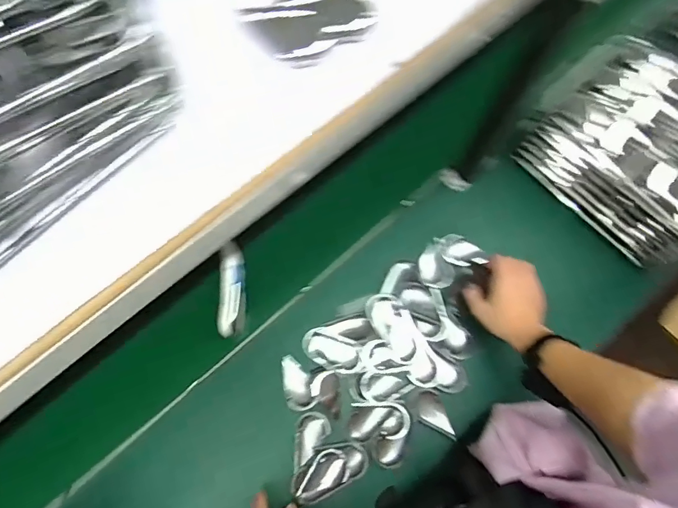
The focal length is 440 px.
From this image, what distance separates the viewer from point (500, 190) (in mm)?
900

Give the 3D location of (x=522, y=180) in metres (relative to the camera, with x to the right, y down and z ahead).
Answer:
(0.353, -0.142, 0.858)

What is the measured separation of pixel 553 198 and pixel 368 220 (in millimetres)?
352

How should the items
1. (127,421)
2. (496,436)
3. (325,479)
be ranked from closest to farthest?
(496,436)
(325,479)
(127,421)

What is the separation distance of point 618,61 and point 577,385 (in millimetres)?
581

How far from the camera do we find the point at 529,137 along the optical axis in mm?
793

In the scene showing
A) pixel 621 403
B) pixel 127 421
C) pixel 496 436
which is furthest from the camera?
pixel 127 421

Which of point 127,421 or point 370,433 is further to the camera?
point 127,421

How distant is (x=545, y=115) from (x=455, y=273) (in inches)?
12.01

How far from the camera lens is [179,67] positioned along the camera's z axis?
1.138 ft

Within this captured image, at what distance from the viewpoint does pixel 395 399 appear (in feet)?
2.317

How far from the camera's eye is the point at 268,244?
0.829 metres

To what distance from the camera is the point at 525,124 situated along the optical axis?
0.763 metres

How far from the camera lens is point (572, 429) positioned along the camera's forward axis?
0.569m

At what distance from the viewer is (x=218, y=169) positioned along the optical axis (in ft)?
1.208

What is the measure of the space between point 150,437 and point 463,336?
1.856 ft

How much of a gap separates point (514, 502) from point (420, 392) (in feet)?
1.060

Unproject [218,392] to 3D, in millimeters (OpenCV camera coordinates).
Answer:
(-228, 260, 813)

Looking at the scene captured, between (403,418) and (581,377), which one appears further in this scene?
(403,418)

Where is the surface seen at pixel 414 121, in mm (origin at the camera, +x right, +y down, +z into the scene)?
(122, -216, 716)

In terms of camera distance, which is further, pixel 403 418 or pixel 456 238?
pixel 456 238

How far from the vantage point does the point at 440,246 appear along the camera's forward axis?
0.785 m

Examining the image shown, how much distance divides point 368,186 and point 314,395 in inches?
14.92
